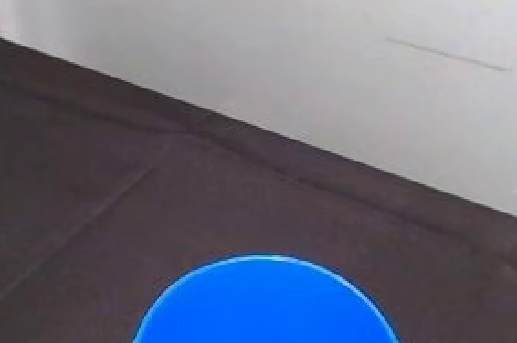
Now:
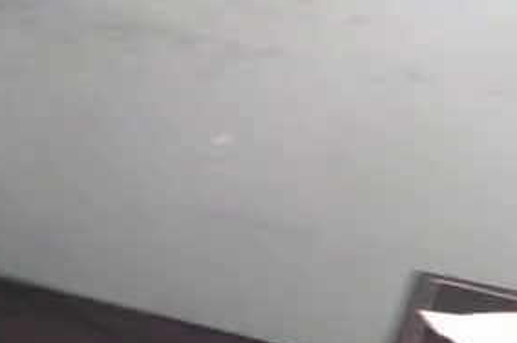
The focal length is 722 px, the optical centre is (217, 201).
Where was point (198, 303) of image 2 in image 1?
[358, 136]
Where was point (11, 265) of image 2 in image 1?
[165, 79]
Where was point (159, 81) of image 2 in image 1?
out of view
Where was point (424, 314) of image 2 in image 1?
out of view
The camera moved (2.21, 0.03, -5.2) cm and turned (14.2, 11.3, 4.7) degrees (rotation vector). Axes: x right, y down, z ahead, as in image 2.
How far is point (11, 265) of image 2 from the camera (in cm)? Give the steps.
Same point in image 1: (165, 79)
Lens distortion: small
Corrected for the turn = (165, 79) rotated by (-14.2, -11.3, -4.7) degrees = (16, 269)
Shift in x = 16 - 11 = 5 px, too small to triangulate
Estimated depth ~ 95.1 cm
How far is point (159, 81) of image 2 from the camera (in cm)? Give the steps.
Same point in image 1: out of view, so can't triangulate
Estimated depth ~ 76.0 cm
